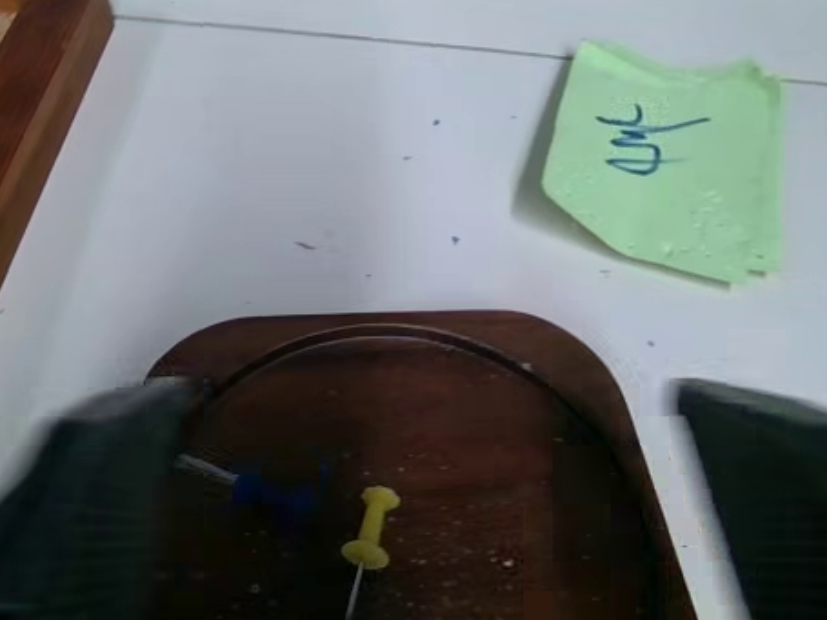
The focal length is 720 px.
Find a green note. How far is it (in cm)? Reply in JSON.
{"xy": [666, 153], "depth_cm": 22.6}
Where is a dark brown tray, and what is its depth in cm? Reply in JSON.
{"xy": [528, 530], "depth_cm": 14.7}
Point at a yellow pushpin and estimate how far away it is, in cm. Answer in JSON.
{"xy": [362, 550], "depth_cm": 14.3}
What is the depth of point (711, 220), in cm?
21.0
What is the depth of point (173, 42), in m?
0.255
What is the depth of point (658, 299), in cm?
19.6
